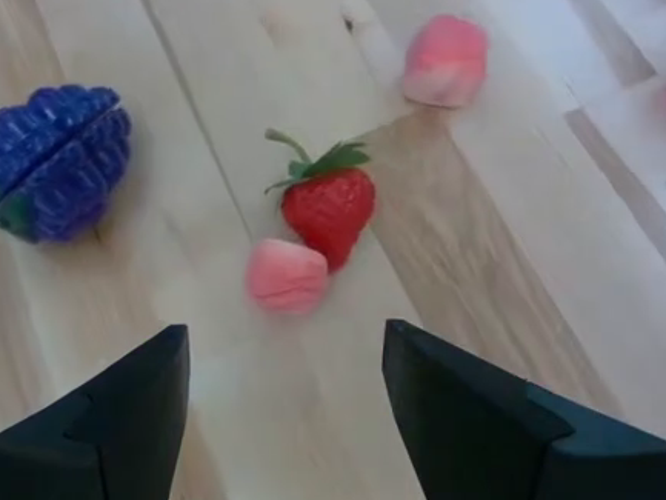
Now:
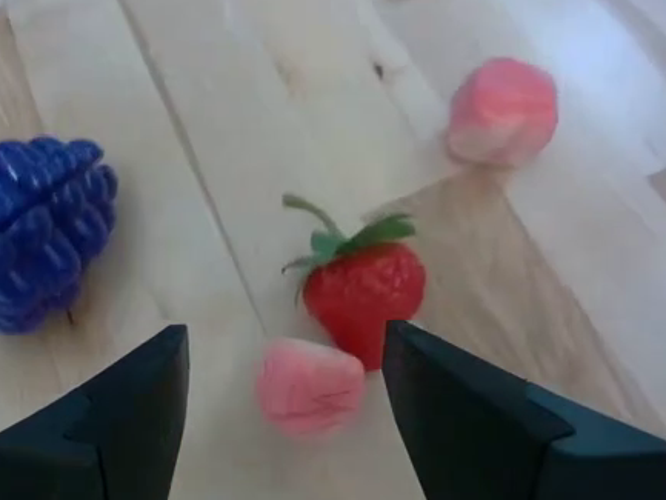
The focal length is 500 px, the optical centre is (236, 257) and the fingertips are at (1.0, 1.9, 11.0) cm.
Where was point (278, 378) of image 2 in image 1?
[261, 269]
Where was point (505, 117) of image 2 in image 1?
[444, 67]
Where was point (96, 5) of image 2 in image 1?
out of view
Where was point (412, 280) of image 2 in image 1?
[364, 196]
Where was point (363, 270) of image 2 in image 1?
[326, 188]
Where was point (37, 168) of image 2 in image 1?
[70, 110]
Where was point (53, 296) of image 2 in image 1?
[85, 212]
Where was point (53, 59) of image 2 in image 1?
[68, 15]
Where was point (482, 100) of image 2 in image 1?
[427, 52]
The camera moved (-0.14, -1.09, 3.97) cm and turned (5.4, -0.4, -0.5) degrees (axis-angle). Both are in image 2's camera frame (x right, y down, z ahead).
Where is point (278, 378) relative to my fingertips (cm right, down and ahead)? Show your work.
Same point in image 1: (261, 269)
Lens distortion: small
Corrected for the turn = (261, 269) rotated by (-5.4, 0.4, 0.5) degrees = (264, 317)
Parallax in y = 317 − 378 = -61 px
Pixels from centre = 317 − 257 = 60 px
Depth = (focal length × move down − pixels from centre × move ahead) / parallax = (500 × (-1.09) − 60 × 3.97) / (-61) = (-545 − 238.2) / (-61) = -783.2 / (-61) = 12.8 cm
Right of the camera = (x − centre x) × depth / focal length = (278 − 236) × 12.8 / 500 = 1.1 cm
Down from the camera = (y − centre y) × depth / focal length = (378 − 257) × 12.8 / 500 = 3.1 cm
From the fingertips = (right, down, depth) − fingertips = (1.1, 3.1, 12.8) − (1.0, 1.9, 11.0) = (0.1, 1.2, 1.8) cm
Would the fingertips close on that exact spot? maybe
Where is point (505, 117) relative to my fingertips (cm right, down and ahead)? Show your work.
Same point in image 1: (444, 67)
Lens distortion: small
Corrected for the turn = (444, 67) rotated by (-5.4, 0.4, 0.5) degrees = (443, 121)
Parallax in x = 443 − 505 = -62 px
Pixels from centre = 443 − 236 = 207 px
Depth = (focal length × move right − pixels from centre × move ahead) / parallax = (500 × (-0.14) − 207 × 3.97) / (-62) = (-70 − 821.79) / (-62) = -891.79 / (-62) = 14.4 cm
Right of the camera = (x − centre x) × depth / focal length = (505 − 236) × 14.4 / 500 = 7.7 cm
Down from the camera = (y − centre y) × depth / focal length = (117 − 257) × 14.4 / 500 = -4.0 cm
From the fingertips = (right, down, depth) − fingertips = (7.7, -4.0, 14.4) − (1.0, 1.9, 11.0) = (6.7, -5.9, 3.4) cm
Would the fingertips close on that exact spot? no
